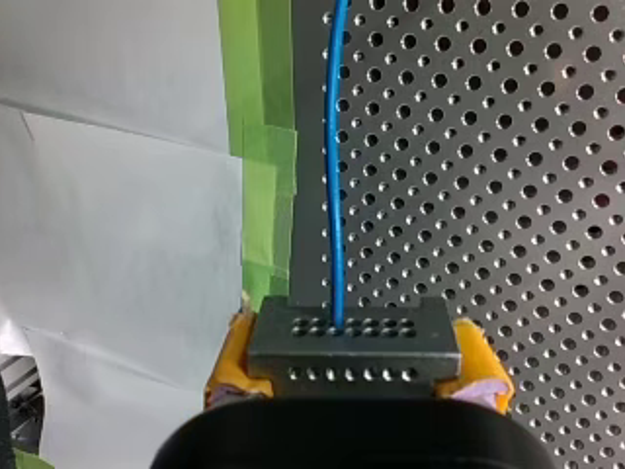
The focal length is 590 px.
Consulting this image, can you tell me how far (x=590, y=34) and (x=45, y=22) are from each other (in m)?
0.373

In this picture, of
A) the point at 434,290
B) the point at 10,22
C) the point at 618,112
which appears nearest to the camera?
the point at 618,112

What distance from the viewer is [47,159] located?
0.499 m

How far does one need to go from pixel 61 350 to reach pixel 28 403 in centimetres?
15.1

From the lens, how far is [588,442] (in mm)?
400

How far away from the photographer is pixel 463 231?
376 millimetres

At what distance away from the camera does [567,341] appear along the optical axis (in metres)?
0.381

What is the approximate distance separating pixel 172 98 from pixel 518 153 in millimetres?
240

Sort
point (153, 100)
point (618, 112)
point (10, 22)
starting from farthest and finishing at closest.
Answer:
1. point (10, 22)
2. point (153, 100)
3. point (618, 112)

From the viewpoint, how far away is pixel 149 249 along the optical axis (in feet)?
1.641

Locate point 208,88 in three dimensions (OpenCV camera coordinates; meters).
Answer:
(-0.071, -0.099, 0.410)

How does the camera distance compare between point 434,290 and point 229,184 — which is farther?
point 229,184

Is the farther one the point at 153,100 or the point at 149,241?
the point at 149,241

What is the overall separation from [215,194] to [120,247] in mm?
124

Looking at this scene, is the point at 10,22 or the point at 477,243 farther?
the point at 10,22

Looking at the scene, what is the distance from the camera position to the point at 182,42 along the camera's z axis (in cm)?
40.5

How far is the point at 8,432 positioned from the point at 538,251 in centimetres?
63.3

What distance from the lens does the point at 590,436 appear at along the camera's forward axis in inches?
15.70

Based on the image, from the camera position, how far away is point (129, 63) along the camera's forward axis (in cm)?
43.0

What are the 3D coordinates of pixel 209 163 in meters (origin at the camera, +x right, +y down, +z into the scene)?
(-0.074, -0.052, 0.433)

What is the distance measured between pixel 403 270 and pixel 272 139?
12.7 cm

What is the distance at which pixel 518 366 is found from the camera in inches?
15.68

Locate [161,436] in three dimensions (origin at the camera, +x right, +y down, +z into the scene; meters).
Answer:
(-0.151, 0.202, 0.594)
